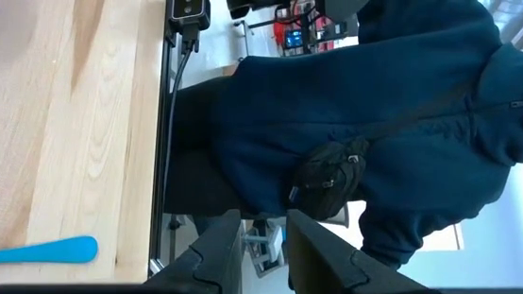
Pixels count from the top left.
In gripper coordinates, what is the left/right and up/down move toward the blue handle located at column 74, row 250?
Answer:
Left: 13.7 centimeters, then down: 8.0 centimeters
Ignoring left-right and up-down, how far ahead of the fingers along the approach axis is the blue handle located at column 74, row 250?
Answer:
Roughly 10.3 centimeters
